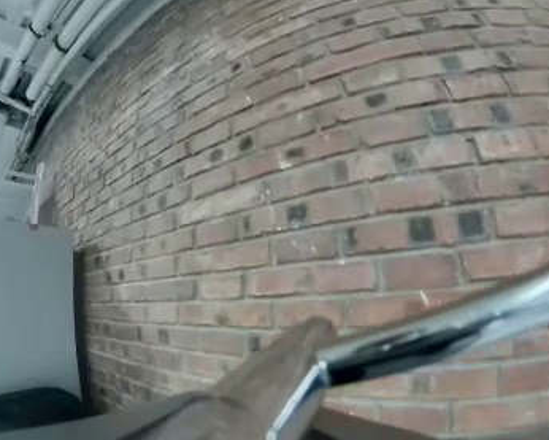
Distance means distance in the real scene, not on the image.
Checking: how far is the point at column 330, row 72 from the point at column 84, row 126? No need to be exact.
approximately 115 centimeters
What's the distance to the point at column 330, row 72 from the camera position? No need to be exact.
approximately 49 centimeters
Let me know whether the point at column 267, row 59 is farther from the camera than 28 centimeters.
yep
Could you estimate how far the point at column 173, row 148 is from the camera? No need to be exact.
approximately 62 centimeters
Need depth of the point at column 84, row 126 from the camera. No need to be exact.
approximately 96 centimeters
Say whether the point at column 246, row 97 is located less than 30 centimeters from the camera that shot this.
nope
